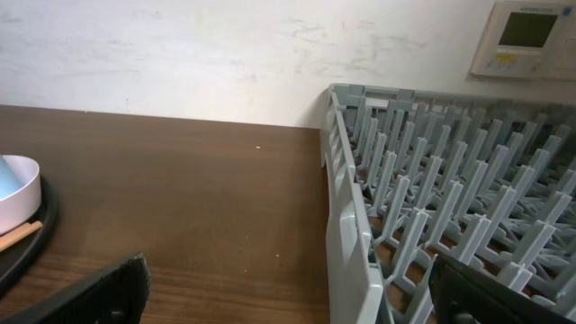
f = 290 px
<question>Tell me how far it is between point (71, 88) and point (367, 47). Measure in cm.</question>
<answer>60.6</answer>
<question>Check which of point (418, 172) and point (532, 83) is farther from the camera.</question>
<answer>point (532, 83)</answer>
<question>Between point (236, 86) and point (532, 83), what's the distance, in cm?</question>
<answer>59.1</answer>
<question>Between point (494, 307) and point (367, 47), which is further from where the shot was taken?</question>
<answer>point (367, 47)</answer>
